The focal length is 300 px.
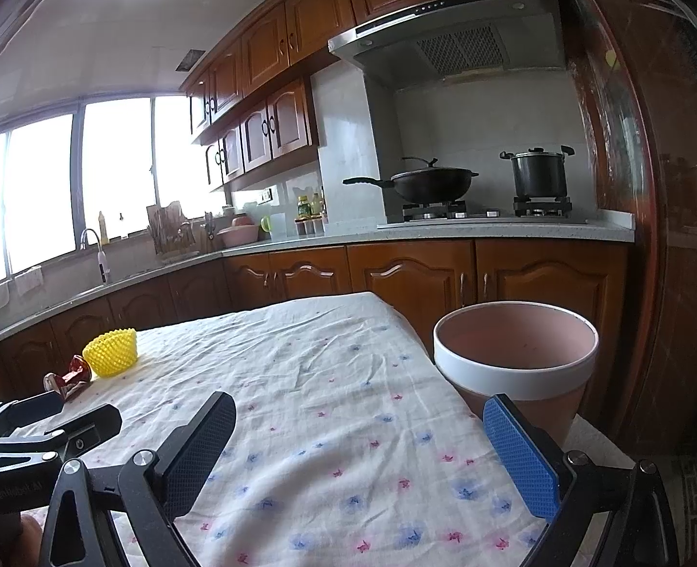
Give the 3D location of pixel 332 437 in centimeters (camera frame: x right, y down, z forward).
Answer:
(-1.3, 11.8, 20.7)

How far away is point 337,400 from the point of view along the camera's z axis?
266 mm

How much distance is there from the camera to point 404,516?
5.06 inches

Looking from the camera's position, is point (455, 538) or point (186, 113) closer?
point (455, 538)

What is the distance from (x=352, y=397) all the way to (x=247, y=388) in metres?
0.13

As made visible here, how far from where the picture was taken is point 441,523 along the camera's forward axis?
11.8cm

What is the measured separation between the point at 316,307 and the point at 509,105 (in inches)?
48.52

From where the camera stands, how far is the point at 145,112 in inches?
66.46

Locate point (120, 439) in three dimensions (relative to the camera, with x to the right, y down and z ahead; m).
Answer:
(-0.245, 0.157, 0.213)

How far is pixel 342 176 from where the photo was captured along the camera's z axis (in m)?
1.36

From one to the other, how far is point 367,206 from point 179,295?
107.1cm

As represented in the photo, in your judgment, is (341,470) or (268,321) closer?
(341,470)

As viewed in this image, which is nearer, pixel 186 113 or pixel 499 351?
pixel 499 351

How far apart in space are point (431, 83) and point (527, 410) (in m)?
1.50

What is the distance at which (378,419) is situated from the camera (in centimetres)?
22.7

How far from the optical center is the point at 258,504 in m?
0.15

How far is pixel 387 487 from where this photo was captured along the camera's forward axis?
6.06 inches
